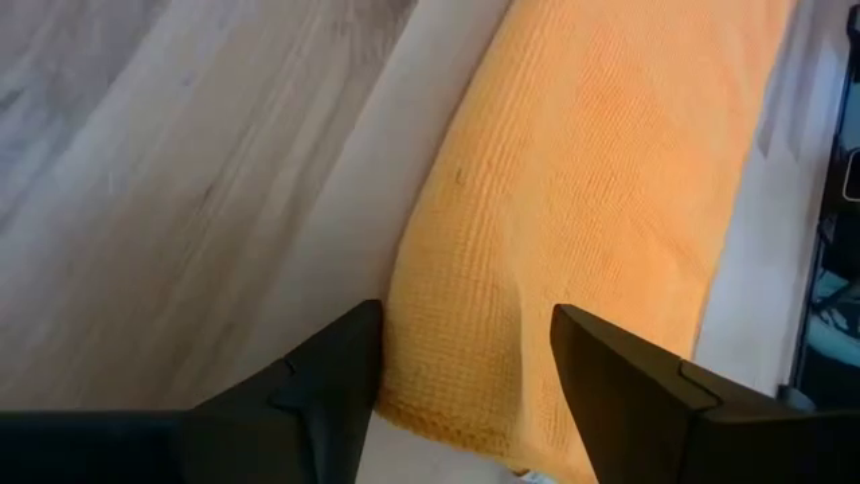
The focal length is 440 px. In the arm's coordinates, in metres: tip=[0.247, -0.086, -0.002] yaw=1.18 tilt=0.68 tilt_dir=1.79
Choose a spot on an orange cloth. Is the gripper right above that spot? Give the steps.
Orange cloth: pixel (571, 214)
Going straight down, the gripper lands at: (472, 322)
Gap right in the picture ≈ 0.045 m
Gap up in the picture ≈ 0.029 m
Picture right, in the arm's axes = (cos(yaw), sin(yaw)) = (cos(1.18), sin(1.18)) = (0.381, 0.925)
Picture up, in the arm's axes = (-sin(yaw), cos(yaw)) = (-0.925, 0.381)
Move = gap right × picture right + gap up × picture up = 0.045 × (0.381, 0.925) + 0.029 × (-0.925, 0.381) = (-0.010, 0.053) m
Goal = tip + move = (0.247, -0.086) + (-0.010, 0.053) = (0.237, -0.033) m
Distance to move = √((-0.010)² + 0.053²) = 0.054 m
Lined up (within 0.02 m)? 0.054 ≥ 0.02, so no
